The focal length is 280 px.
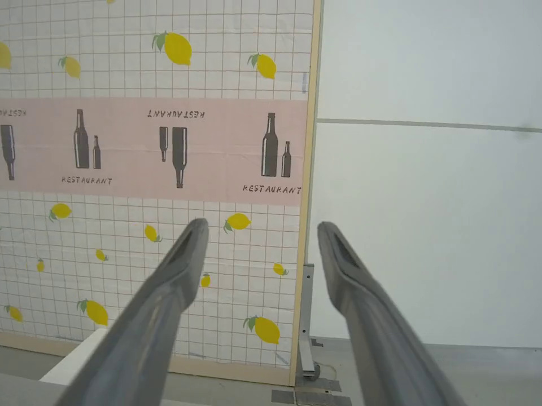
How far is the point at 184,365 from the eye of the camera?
0.921 meters

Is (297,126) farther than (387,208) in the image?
No

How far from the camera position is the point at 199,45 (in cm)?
78.1

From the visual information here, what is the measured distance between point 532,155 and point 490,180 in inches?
5.77

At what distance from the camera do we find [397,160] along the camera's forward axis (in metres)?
0.902

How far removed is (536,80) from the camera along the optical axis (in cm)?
85.7

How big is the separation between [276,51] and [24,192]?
3.012 ft

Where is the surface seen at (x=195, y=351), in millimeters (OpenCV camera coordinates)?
(-248, 493, 913)

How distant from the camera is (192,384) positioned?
0.887 meters

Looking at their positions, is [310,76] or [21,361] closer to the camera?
[310,76]

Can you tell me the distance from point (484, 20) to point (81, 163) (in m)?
1.292

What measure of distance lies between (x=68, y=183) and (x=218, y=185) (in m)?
0.490

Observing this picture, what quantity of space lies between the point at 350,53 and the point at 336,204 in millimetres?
458

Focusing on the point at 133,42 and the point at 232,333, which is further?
the point at 232,333

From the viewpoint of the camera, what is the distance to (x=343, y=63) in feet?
2.800

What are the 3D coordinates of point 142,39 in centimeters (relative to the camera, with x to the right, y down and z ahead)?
(-37.1, -47.6, 78.1)

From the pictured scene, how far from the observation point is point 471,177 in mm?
909

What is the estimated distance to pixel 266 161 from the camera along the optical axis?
82.1 cm

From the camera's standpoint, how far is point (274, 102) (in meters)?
0.799

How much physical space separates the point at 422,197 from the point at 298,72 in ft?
1.789

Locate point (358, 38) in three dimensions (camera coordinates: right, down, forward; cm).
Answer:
(26.0, -49.0, 84.2)
